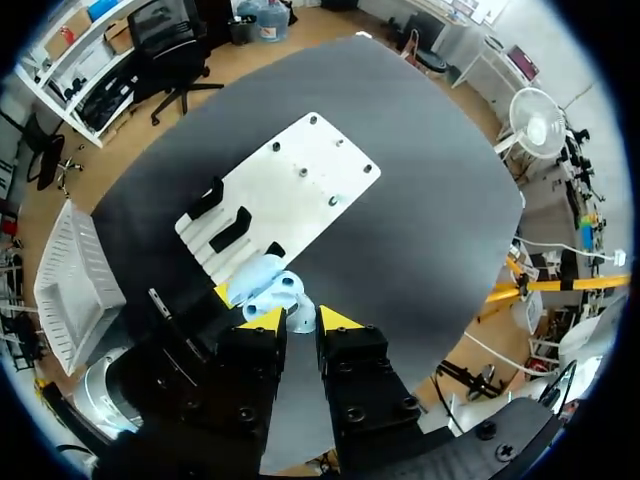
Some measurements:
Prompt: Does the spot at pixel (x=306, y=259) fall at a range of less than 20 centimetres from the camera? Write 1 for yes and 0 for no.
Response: 0

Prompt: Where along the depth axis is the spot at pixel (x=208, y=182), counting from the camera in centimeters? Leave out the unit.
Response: 29.8

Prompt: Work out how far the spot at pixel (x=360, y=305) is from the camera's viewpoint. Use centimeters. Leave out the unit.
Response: 28.6

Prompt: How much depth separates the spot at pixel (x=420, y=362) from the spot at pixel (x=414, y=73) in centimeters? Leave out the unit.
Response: 11.0

